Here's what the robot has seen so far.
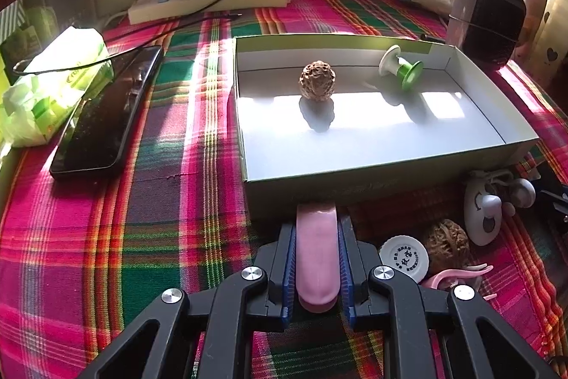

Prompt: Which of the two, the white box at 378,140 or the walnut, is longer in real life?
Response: The white box

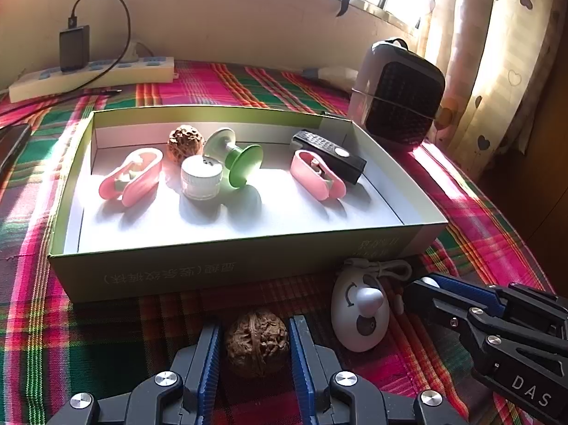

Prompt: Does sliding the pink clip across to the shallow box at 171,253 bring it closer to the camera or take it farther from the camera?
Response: Closer

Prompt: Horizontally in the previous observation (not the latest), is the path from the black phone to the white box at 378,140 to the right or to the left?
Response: Right

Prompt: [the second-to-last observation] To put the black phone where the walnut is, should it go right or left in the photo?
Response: Right

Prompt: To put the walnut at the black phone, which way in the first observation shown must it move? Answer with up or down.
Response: Down

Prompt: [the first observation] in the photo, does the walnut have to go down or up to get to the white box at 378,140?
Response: Down

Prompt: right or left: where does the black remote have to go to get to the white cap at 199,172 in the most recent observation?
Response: Left

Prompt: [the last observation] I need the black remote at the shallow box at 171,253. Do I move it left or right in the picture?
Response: Left

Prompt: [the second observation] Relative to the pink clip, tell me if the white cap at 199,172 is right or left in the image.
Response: Left

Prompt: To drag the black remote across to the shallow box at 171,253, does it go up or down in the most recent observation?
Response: Down

